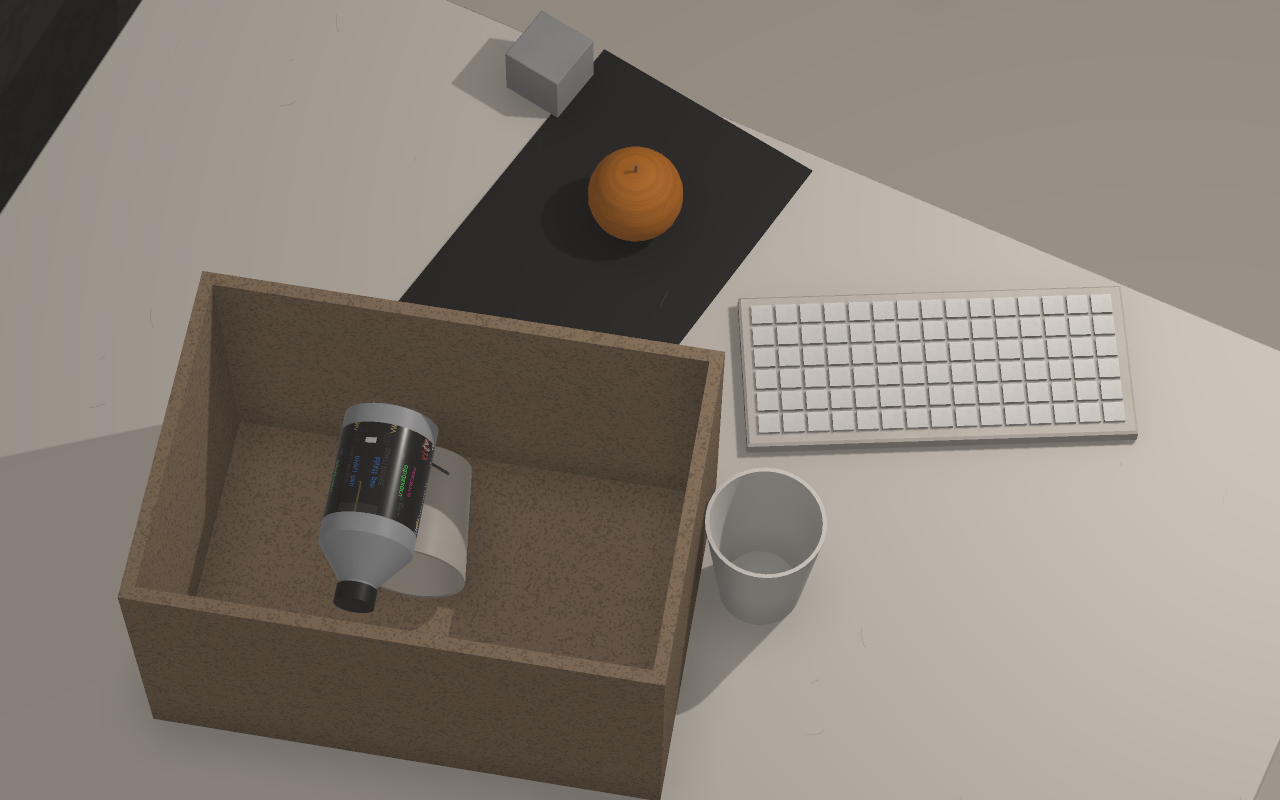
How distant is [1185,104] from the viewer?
3741 mm

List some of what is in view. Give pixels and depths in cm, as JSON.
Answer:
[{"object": "bottle", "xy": [375, 499], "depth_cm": 254.1}, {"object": "cup", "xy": [764, 542], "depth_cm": 267.8}]

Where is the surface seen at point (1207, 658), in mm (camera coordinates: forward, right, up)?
(2657, 425, -193)

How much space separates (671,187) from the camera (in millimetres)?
2770

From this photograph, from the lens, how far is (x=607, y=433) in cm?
264.7

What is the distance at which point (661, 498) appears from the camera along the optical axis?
2710 millimetres

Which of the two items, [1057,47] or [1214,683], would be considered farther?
[1057,47]

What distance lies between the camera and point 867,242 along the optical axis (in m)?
2.82

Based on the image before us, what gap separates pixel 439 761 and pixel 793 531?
1.028 feet

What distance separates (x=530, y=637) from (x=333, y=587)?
15.4cm

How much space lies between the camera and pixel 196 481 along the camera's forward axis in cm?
259.8

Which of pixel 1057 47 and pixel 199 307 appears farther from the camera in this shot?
pixel 1057 47

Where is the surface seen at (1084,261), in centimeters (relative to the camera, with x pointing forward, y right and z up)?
(365.3, 45.7, 14.2)

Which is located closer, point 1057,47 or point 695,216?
point 695,216

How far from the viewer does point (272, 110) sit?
286.8 centimetres

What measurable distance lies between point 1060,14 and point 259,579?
1443mm

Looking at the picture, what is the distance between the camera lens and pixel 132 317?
9.122ft

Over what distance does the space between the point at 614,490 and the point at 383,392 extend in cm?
19.8
